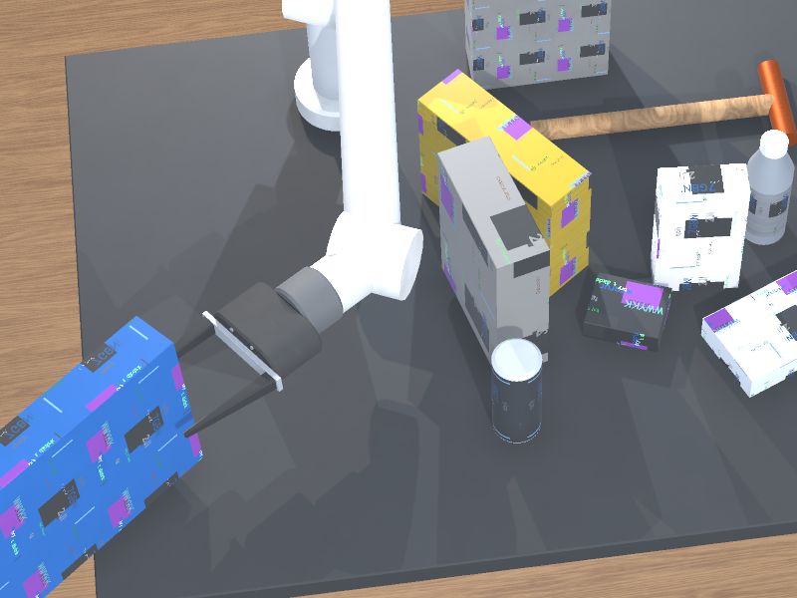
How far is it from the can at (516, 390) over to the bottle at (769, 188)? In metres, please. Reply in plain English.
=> The vector from the can at (516, 390) to the bottle at (769, 188) has a length of 0.38 meters.
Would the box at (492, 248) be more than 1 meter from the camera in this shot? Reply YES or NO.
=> YES
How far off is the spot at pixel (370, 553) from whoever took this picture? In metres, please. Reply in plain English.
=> Looking through the camera, the spot at pixel (370, 553) is about 2.59 meters away.
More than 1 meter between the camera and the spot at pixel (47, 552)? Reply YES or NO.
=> YES
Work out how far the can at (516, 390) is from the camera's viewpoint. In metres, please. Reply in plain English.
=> From where the picture was taken, the can at (516, 390) is about 2.57 meters away.
